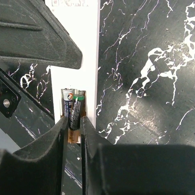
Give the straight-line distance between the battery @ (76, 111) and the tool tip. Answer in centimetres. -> Something like 1.0 cm.
